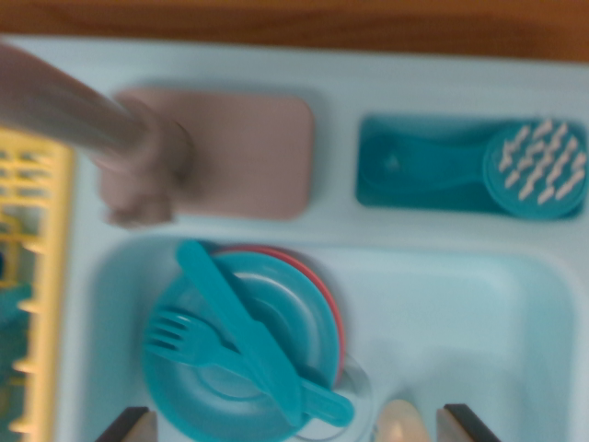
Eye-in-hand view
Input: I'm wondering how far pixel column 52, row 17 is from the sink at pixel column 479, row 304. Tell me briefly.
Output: Looks like 29.7 cm.
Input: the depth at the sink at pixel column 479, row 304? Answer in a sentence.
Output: I'd say 28.9 cm.
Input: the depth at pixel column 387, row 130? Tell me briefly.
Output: Approximately 25.9 cm.
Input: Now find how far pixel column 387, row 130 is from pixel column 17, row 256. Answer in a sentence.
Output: I'd say 19.9 cm.
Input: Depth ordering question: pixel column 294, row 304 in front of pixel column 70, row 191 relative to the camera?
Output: No
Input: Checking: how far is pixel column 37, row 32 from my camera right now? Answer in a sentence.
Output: I'd estimate 34.2 cm.
